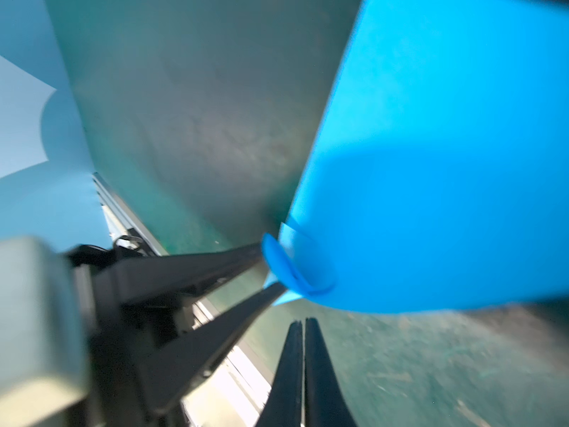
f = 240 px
From the camera's viewpoint, the farther of point (x=486, y=152) and point (x=390, y=375) is point (x=390, y=375).
The camera depth at point (x=434, y=65) is 66 millimetres.
The camera sees point (x=353, y=310) at a depth of 125 millimetres.
The depth of point (x=411, y=258) is 92 millimetres.
Between point (x=390, y=375) and point (x=486, y=152), the distance is 112 millimetres.
In camera coordinates, point (x=430, y=377) has a depth of 109 millimetres.
